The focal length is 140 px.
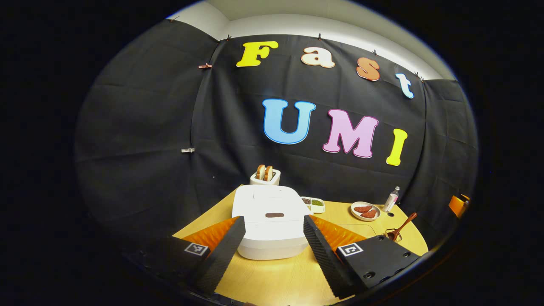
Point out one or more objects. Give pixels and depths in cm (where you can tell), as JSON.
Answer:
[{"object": "toaster", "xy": [264, 176], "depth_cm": 68.4}, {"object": "spoon", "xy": [409, 220]}, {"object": "small bottle", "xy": [391, 199]}, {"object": "white rice cooker", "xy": [272, 220]}]

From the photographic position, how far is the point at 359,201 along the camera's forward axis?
78.8 cm

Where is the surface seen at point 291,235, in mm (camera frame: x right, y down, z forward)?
(45, 208, 261)

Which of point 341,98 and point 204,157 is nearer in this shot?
point 341,98

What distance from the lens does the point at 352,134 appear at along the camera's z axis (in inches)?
28.78

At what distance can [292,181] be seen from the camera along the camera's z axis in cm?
85.8

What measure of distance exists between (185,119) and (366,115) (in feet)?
3.935

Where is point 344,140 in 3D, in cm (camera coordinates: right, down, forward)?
(45.2, -11.2, 75.0)

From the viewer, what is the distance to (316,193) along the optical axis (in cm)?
84.0

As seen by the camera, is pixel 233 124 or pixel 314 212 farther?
pixel 233 124

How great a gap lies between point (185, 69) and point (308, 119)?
3.064 ft

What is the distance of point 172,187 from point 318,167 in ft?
3.223

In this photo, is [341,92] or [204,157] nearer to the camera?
[341,92]

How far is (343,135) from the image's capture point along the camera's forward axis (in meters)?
0.746

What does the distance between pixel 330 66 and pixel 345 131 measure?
51.9 centimetres

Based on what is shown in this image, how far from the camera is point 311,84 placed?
0.725 metres

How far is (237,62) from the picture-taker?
2.533 ft

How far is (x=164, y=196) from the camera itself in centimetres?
64.4
